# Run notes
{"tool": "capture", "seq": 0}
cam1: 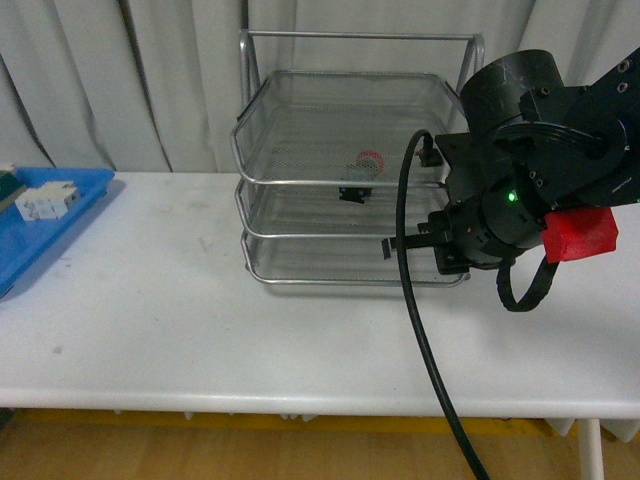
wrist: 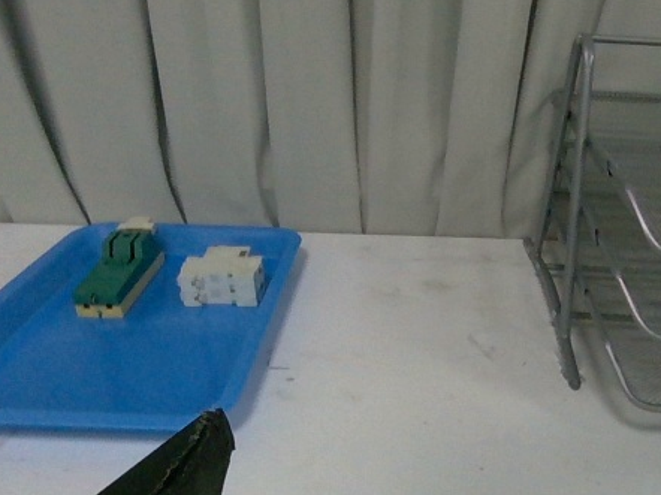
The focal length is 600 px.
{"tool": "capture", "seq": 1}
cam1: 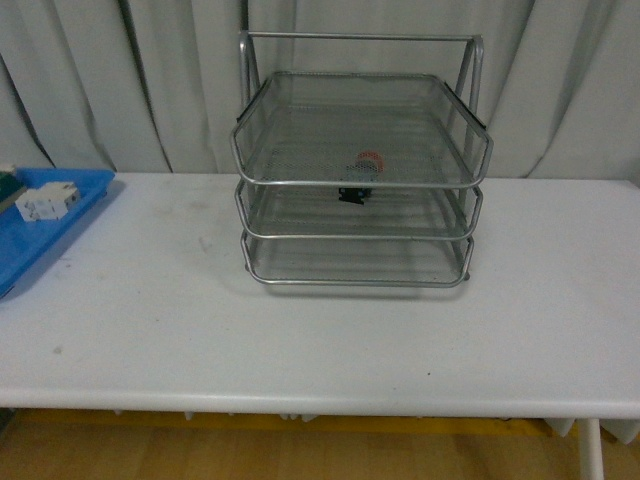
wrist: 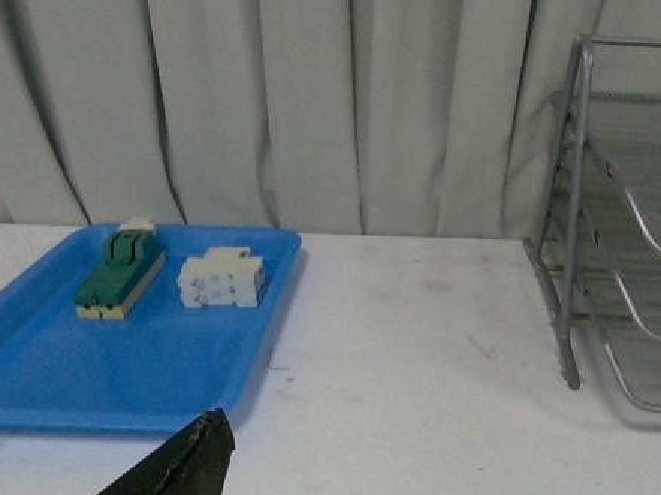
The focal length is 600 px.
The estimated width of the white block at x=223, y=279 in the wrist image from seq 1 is 0.084 meters.
